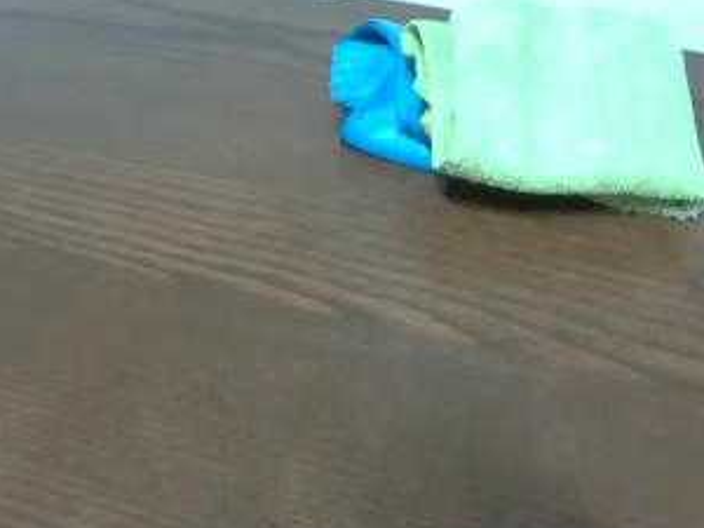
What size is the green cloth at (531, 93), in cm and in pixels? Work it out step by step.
Real size ≈ 14.5 cm
Edges: (418, 74), (693, 121)
Size in pixels = √((693 − 418)² + (121 − 74)²) = 279 px
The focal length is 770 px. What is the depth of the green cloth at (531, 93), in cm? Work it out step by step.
Distance from the camera = focal length × real size ÷ size in pixels = 770 × 14.5 ÷ 279 = 40.0 cm
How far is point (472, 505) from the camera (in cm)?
27.1
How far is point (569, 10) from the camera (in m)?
0.412
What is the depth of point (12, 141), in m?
0.417
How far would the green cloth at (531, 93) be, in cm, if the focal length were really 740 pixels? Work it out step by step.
Distance from the camera = focal length × real size ÷ size in pixels = 740 × 14.5 ÷ 279 = 38.5 cm
